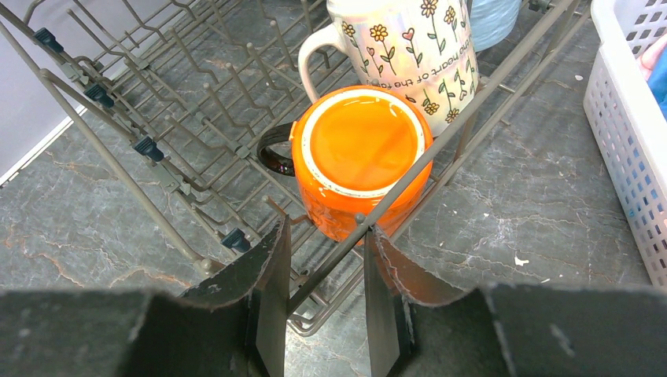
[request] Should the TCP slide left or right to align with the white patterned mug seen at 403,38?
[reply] right
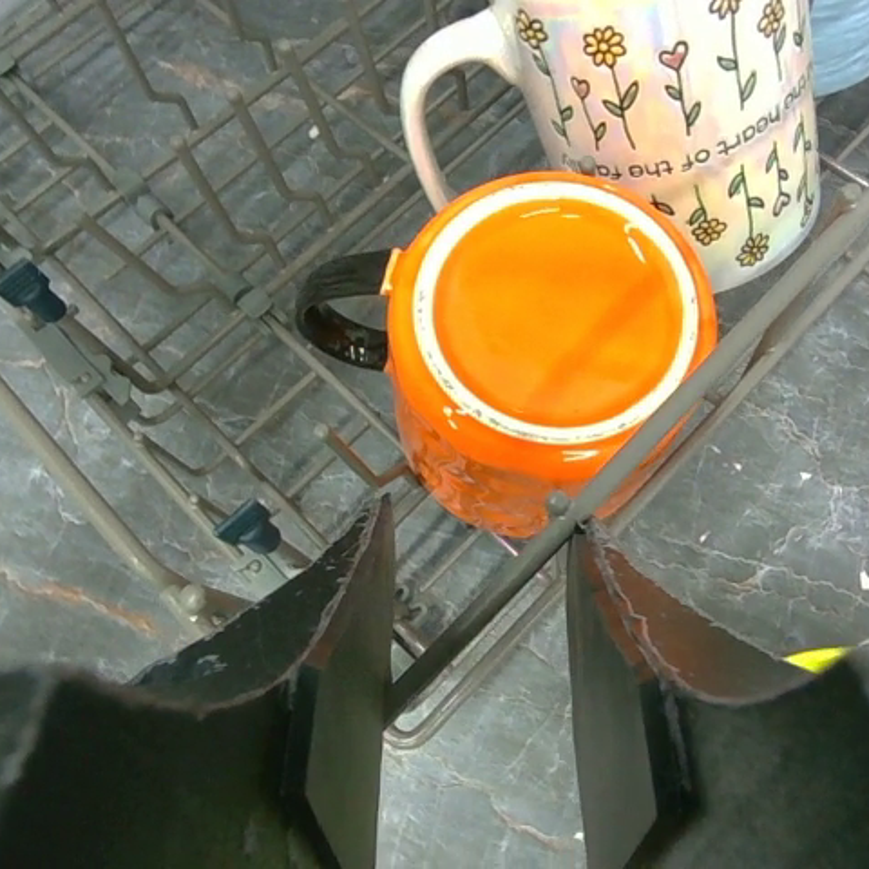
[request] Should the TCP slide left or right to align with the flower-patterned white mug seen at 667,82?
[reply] right
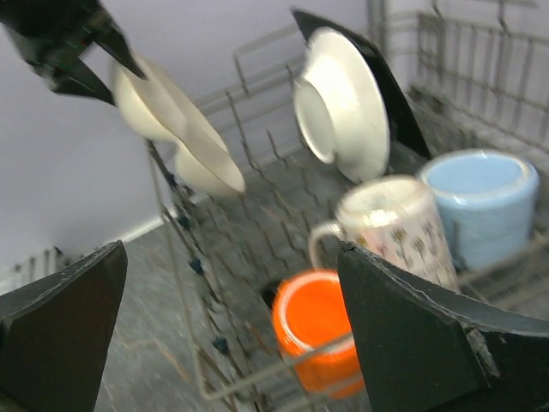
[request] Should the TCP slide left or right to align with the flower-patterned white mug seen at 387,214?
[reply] right
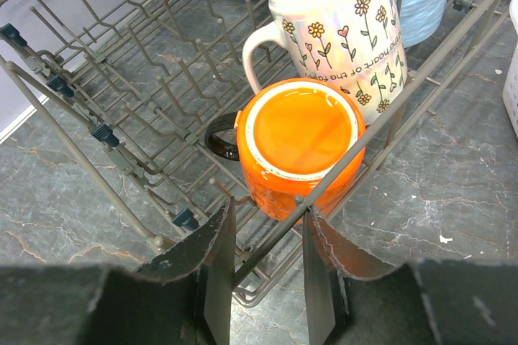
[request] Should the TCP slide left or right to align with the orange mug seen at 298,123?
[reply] right
